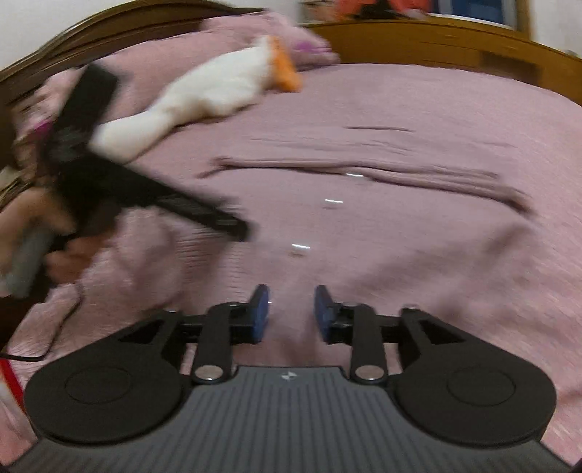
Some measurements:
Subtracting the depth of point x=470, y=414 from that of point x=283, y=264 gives 196 mm.
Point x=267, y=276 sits 224 mm from the camera.
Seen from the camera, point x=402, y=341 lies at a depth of 77 mm.
